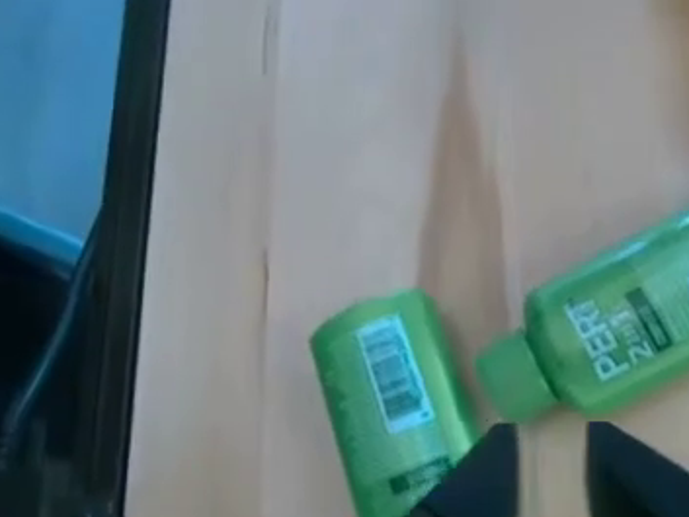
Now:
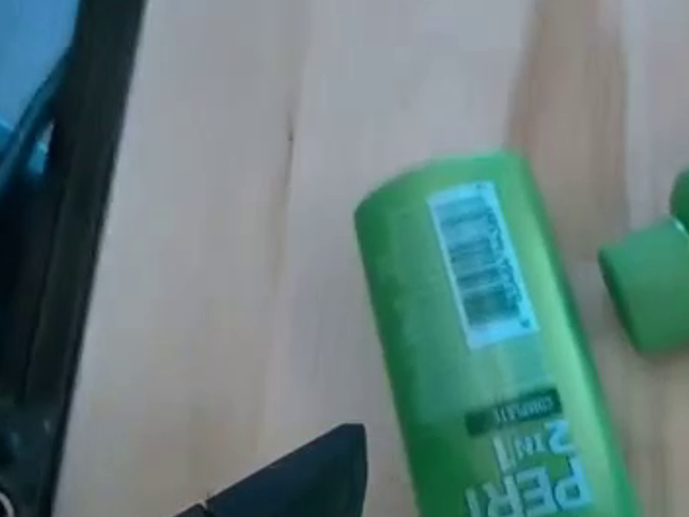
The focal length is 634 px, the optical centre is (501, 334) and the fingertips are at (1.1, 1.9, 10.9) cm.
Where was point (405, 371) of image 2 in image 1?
[349, 450]
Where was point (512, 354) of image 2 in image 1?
[416, 436]
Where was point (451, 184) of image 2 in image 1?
[371, 319]
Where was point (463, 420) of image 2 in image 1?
[388, 483]
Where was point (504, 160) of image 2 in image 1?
[409, 296]
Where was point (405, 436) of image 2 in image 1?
[353, 495]
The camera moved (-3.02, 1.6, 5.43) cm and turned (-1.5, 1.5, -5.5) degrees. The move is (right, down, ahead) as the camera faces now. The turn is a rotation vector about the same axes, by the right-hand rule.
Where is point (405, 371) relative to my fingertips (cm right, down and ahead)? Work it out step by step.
Match in image 1: (349, 450)
Lens distortion: small
Corrected for the turn = (349, 450) rotated by (1.5, -1.5, 5.5) degrees = (322, 418)
Parallax in x = 322 − 405 = -83 px
Pixels from centre = 322 − 501 = -179 px
Depth = (focal length × move right − pixels from centre × move ahead) ÷ parallax = (634 × (-3.02) − (-179) × 5.43) ÷ (-83) = (-1914.68 − (-971.97)) ÷ (-83) = -942.71 ÷ (-83) = 11.4 cm
Right of the camera = (x − centre x) × depth ÷ focal length = (405 − 501) × 11.4 ÷ 634 = -1.7 cm
Down from the camera = (y − centre y) × depth ÷ focal length = (371 − 334) × 11.4 ÷ 634 = 0.7 cm
From the fingertips = (right, down, depth) − fingertips = (-1.7, 0.7, 11.4) − (1.1, 1.9, 10.9) = (-2.8, -1.2, 0.5) cm
Between the fingers? maybe
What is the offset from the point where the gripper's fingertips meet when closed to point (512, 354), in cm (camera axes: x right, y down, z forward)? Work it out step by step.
Match in image 1: (416, 436)
Lens distortion: small
Corrected for the turn = (416, 436) rotated by (1.5, -1.5, 5.5) degrees = (391, 410)
Parallax in x = 391 − 512 = -121 px
Pixels from centre = 391 − 501 = -110 px
Depth = (focal length × move right − pixels from centre × move ahead) ÷ parallax = (634 × (-3.02) − (-110) × 5.43) ÷ (-121) = (-1914.68 − (-597.3)) ÷ (-121) = -1317.38 ÷ (-121) = 10.9 cm
Right of the camera = (x − centre x) × depth ÷ focal length = (512 − 501) × 10.9 ÷ 634 = 0.2 cm
Down from the camera = (y − centre y) × depth ÷ focal length = (354 − 334) × 10.9 ÷ 634 = 0.3 cm
From the fingertips = (right, down, depth) − fingertips = (0.2, 0.3, 10.9) − (1.1, 1.9, 10.9) = (-0.9, -1.6, 0.0) cm
Between the fingers? maybe
